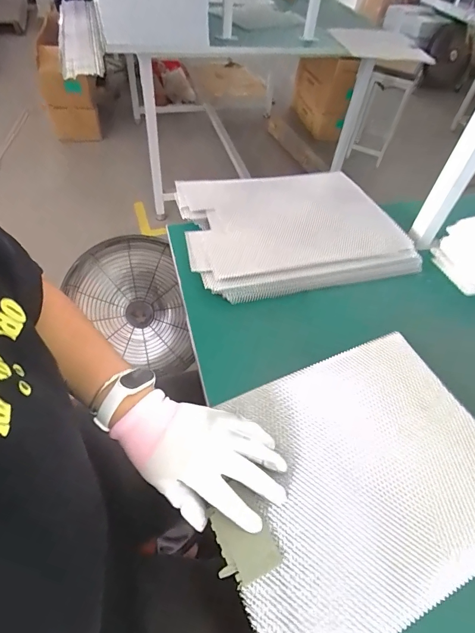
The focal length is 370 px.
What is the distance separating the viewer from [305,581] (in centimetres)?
33.1

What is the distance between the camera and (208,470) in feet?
1.18

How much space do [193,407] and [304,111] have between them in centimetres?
250.6

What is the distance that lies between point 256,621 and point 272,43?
1.60 metres

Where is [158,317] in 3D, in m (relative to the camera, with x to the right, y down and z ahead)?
(-0.232, 0.004, 1.080)

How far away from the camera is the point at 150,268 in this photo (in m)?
1.08

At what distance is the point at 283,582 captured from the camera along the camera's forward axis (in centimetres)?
33.0

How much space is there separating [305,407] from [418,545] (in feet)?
0.55

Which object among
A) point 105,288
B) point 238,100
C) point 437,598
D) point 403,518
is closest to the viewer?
point 437,598

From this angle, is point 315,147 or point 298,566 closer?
point 298,566

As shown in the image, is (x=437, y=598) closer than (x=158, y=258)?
Yes

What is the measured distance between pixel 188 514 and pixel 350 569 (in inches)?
6.26

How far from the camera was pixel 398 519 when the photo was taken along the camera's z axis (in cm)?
36.5

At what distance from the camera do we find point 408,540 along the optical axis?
353 mm

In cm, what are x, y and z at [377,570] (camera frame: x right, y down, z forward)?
(12.8, 23.4, 33.7)

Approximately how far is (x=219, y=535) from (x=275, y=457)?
0.294 ft

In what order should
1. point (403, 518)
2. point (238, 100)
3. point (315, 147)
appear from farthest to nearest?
1. point (238, 100)
2. point (315, 147)
3. point (403, 518)

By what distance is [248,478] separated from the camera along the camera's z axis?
364mm

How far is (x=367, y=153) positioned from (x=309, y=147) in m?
0.36

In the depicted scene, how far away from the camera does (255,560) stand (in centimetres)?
33.5

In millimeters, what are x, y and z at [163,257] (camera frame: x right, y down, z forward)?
(-217, -173, 1086)

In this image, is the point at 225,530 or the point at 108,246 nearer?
the point at 225,530

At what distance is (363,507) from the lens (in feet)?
1.23
